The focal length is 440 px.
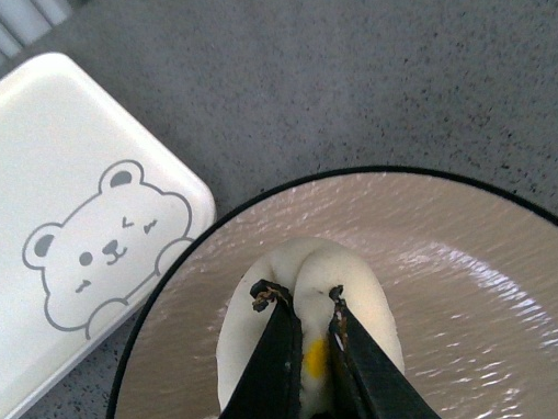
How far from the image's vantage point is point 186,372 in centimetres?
18.8

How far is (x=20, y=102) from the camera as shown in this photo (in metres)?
0.38

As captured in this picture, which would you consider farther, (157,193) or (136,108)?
(136,108)

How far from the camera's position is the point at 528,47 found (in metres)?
0.28

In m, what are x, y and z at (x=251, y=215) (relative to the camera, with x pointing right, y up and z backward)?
(-0.013, -0.003, -0.202)

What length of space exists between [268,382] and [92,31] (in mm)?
421

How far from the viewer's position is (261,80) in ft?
1.06

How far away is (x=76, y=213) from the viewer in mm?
302

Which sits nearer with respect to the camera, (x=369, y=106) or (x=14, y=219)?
(x=369, y=106)

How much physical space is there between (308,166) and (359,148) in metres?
0.03

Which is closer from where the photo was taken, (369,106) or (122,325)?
(122,325)

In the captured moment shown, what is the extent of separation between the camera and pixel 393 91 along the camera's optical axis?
28.9 centimetres

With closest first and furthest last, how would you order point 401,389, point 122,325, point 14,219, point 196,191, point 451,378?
point 401,389, point 451,378, point 122,325, point 196,191, point 14,219

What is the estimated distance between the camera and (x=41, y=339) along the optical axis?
0.841ft

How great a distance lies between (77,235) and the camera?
0.957ft

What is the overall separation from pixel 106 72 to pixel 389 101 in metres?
0.24

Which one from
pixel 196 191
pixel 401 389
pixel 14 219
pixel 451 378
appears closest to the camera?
pixel 401 389

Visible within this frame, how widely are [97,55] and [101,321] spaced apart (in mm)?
247

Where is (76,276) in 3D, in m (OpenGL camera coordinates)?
(-0.130, -0.043, -0.274)

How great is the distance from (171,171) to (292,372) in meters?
0.24

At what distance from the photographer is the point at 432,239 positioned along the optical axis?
0.19m

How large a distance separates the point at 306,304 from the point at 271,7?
0.33 m

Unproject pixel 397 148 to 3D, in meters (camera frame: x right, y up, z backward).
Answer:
(0.071, 0.037, -0.266)
